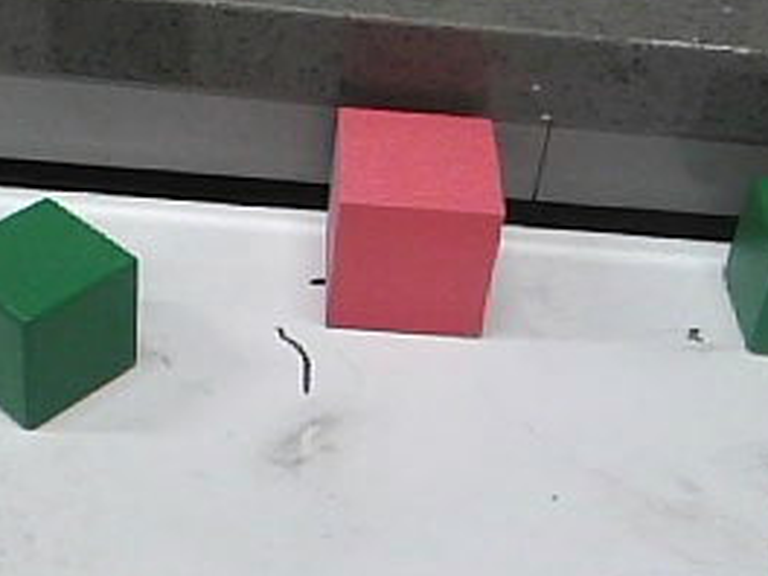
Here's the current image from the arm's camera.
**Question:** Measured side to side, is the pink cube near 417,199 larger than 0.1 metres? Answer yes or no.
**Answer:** no

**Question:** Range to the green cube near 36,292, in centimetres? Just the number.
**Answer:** 46.0

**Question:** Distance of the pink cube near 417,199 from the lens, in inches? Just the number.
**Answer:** 19.7

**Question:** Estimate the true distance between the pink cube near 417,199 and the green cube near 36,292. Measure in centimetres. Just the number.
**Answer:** 13.5

